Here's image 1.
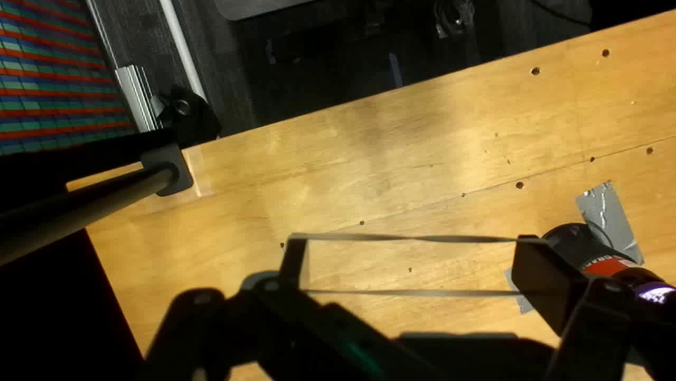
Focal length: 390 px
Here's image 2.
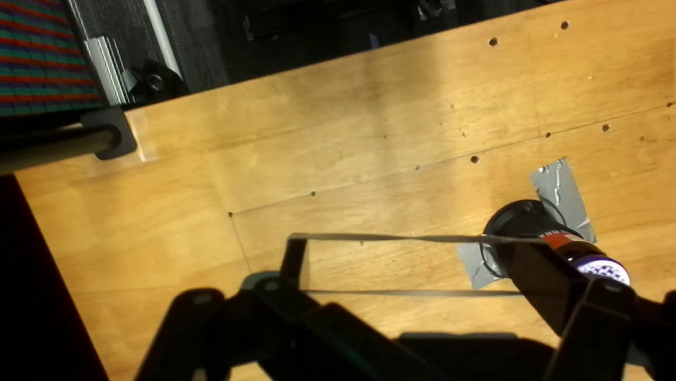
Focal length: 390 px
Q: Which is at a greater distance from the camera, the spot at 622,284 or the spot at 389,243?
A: spot at 389,243
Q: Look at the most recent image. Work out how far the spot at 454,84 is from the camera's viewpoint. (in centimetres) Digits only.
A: 44.1
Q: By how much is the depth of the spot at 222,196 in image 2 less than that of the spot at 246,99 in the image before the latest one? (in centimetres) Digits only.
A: 75.2
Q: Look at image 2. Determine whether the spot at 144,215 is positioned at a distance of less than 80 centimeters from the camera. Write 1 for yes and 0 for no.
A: 1
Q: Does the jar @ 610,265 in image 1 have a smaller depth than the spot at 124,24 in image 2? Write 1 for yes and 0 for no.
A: 1
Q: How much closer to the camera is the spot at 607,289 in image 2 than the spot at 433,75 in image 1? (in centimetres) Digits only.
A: 109.4
